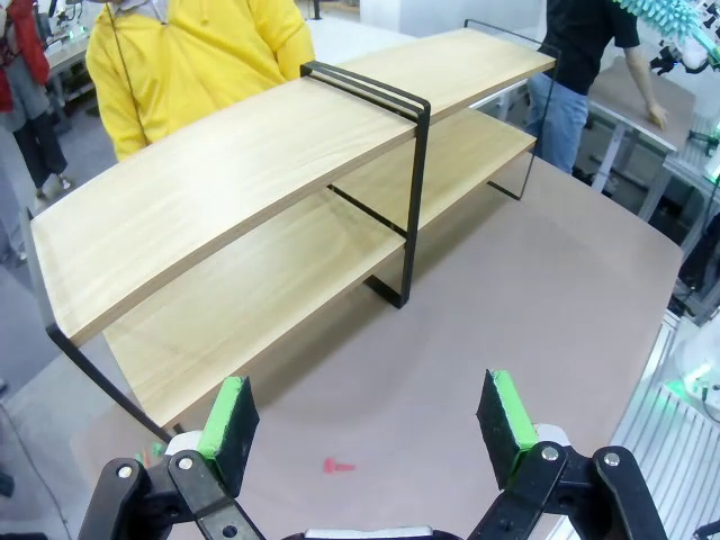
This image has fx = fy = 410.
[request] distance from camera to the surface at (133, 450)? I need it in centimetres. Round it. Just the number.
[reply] 53
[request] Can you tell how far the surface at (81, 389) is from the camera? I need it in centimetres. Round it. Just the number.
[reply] 137
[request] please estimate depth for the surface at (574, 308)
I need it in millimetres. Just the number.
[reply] 749
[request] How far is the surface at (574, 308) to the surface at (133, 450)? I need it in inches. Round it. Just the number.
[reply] 33
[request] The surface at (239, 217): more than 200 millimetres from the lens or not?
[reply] yes
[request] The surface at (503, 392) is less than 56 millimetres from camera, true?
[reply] no
